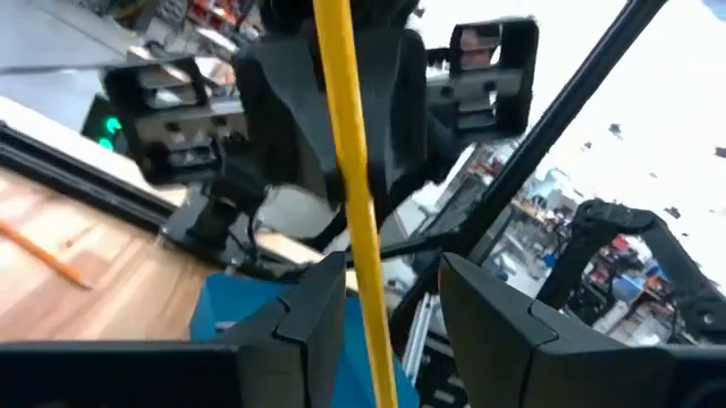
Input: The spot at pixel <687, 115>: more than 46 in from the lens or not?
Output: yes
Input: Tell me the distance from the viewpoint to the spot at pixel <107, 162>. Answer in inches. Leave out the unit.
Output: 24.1
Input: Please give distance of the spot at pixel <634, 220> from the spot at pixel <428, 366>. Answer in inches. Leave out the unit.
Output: 17.9
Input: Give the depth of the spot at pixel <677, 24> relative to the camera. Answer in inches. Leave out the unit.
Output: 106.9
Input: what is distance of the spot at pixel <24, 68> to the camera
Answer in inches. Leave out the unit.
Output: 95.8
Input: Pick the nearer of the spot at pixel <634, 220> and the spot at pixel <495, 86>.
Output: spot at pixel <495, 86>
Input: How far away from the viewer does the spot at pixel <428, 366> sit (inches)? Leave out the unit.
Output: 27.6
